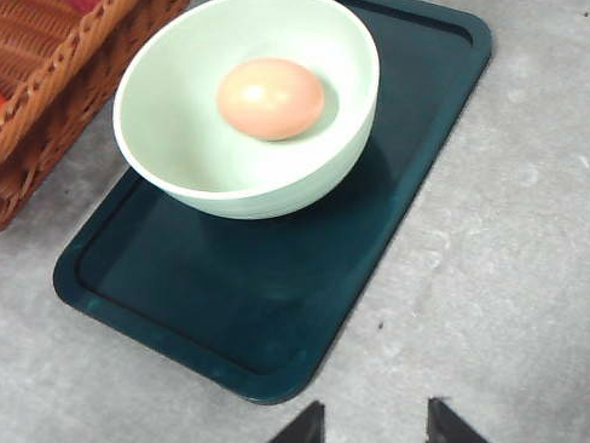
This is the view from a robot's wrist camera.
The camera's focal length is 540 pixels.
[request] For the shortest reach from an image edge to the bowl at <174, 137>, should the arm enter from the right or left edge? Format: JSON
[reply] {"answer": "left"}
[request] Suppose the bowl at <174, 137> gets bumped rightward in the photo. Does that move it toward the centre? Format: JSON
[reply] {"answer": "yes"}
